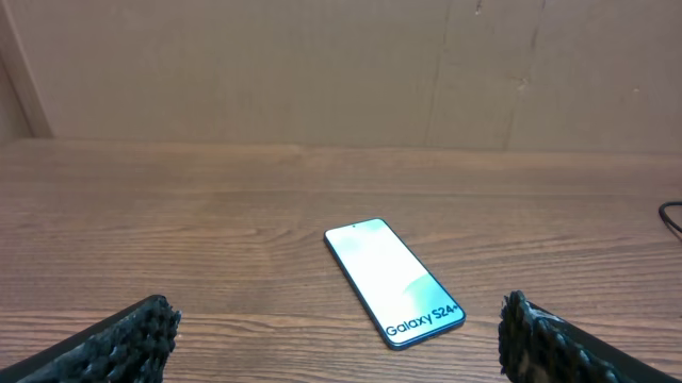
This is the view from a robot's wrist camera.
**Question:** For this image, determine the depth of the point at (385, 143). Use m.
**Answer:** 0.625m

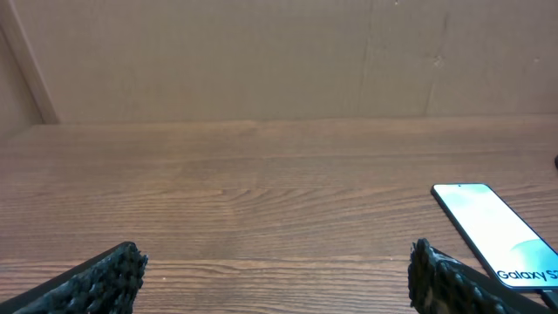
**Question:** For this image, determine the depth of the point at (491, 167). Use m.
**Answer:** 0.434m

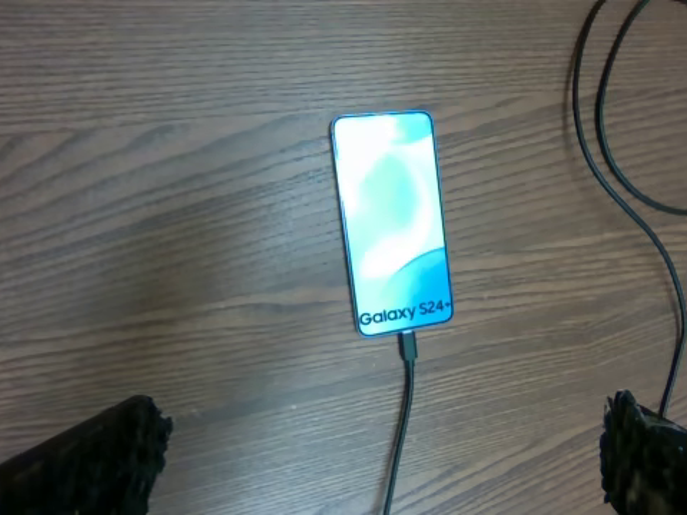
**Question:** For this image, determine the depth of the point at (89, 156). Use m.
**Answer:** 0.305m

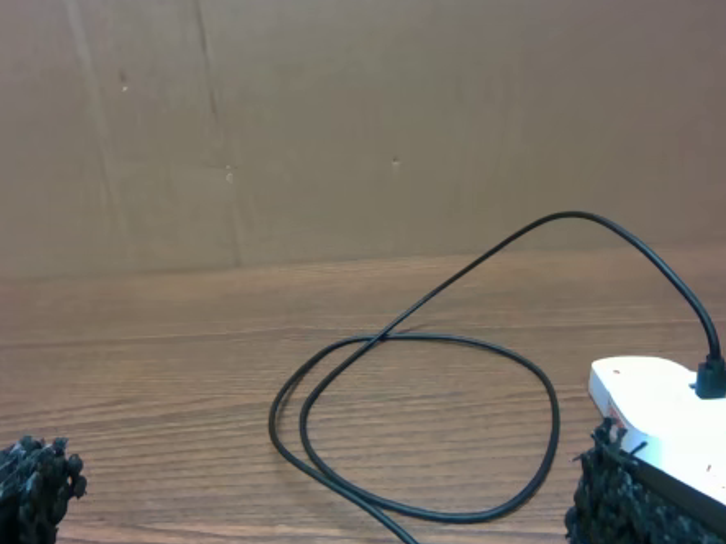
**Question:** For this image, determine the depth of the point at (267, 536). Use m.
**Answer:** 0.302m

